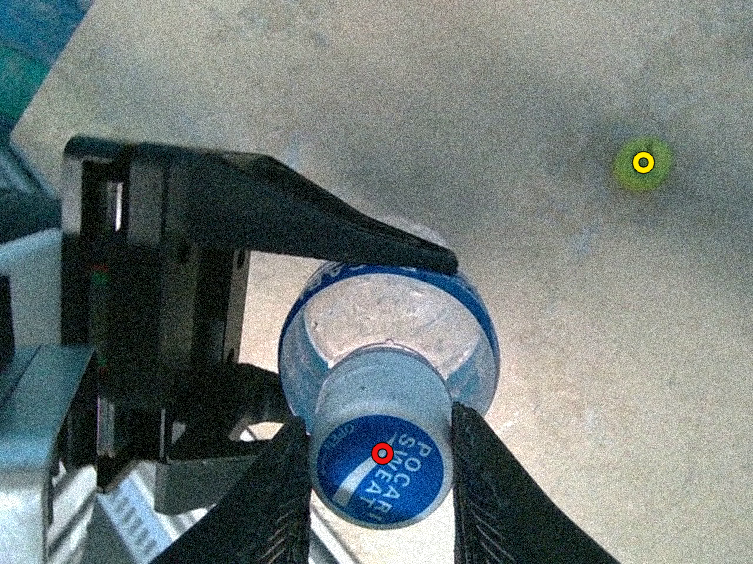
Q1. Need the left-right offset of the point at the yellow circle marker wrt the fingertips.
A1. 152 mm right

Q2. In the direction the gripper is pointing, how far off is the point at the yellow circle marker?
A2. 202 mm

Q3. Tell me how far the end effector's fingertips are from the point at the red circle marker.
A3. 22 mm

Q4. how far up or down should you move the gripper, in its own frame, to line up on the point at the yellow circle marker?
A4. 10 mm up

